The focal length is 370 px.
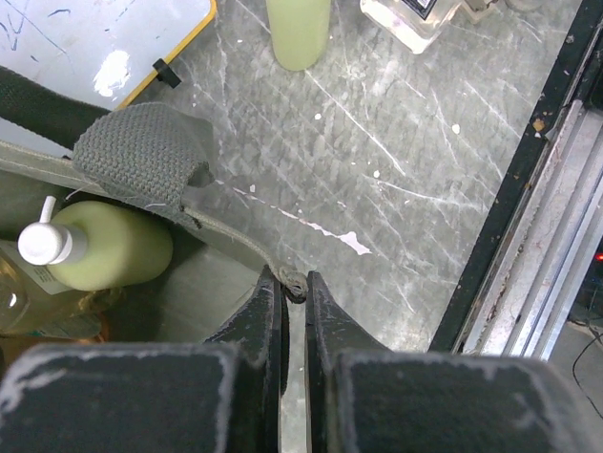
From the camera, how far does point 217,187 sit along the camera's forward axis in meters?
0.429

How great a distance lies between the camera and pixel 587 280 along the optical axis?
420 mm

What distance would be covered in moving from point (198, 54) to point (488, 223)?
1.287ft

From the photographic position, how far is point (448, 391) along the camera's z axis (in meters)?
0.031

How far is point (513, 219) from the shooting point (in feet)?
1.405

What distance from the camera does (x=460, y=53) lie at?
437 millimetres

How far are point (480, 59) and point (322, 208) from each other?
25.6cm

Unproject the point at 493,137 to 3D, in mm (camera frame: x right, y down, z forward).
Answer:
(222, -103, 429)

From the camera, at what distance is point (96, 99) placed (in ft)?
1.312

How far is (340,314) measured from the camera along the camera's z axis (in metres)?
0.096

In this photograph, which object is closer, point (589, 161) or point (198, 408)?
point (198, 408)

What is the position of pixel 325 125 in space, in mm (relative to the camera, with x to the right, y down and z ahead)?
(28, -116, 433)

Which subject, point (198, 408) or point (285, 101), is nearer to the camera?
point (198, 408)

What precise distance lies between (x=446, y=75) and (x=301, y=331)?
438 mm

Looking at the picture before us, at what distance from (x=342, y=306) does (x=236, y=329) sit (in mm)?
342

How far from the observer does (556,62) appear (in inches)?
17.65
